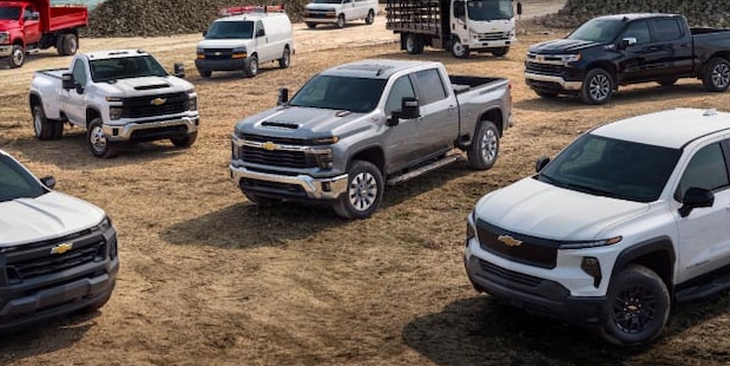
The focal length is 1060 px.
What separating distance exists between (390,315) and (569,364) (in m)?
2.18

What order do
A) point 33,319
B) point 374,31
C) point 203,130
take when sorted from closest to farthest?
point 33,319, point 203,130, point 374,31

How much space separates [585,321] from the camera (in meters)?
9.98

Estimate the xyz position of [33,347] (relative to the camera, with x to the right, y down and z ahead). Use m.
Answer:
(-3.33, 1.65, 10.54)

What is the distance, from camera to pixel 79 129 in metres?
23.4

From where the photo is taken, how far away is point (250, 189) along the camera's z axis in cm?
1532

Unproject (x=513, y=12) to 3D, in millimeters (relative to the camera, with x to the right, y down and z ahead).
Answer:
(5035, -5798, 36130)

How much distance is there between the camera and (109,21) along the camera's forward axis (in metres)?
49.9

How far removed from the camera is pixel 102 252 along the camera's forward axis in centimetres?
1074

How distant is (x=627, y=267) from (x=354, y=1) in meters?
42.1

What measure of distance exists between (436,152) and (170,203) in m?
4.30

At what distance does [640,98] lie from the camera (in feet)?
86.8

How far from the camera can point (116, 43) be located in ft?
149

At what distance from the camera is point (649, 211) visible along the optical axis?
1046 cm

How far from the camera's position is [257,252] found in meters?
13.9

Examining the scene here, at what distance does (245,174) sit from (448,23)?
22.3 meters

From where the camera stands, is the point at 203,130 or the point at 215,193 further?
the point at 203,130

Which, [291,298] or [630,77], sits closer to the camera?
[291,298]

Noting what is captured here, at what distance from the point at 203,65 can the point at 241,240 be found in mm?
18267

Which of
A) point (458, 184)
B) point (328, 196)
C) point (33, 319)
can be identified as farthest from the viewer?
point (458, 184)

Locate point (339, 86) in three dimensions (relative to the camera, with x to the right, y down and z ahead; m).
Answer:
(-0.40, -1.48, 16.28)

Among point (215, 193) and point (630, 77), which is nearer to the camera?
point (215, 193)

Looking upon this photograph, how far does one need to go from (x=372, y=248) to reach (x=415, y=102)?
8.99 ft
